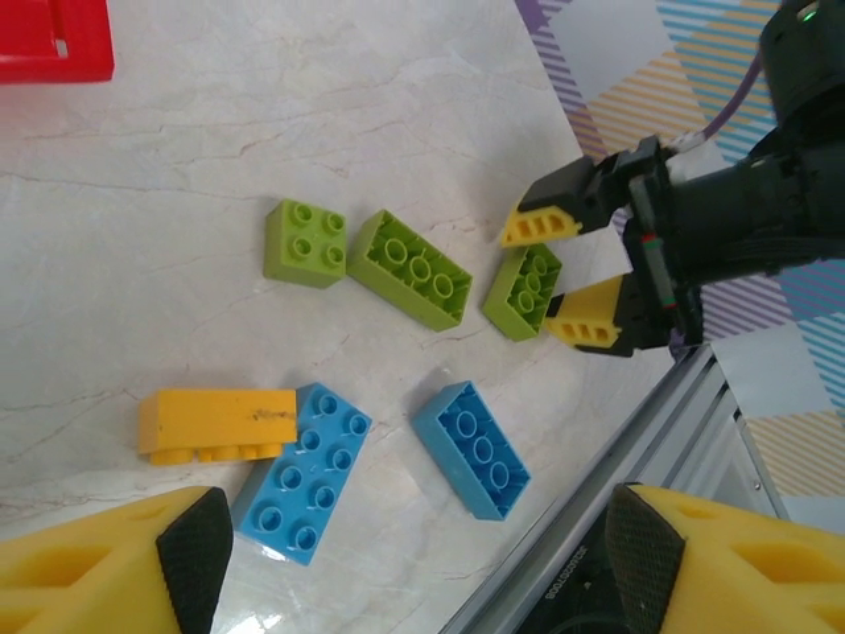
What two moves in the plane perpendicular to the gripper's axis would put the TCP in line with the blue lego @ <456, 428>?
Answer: Right by 1.9 centimetres, then down by 8.5 centimetres
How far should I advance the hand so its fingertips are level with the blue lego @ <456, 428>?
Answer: 13.3 centimetres
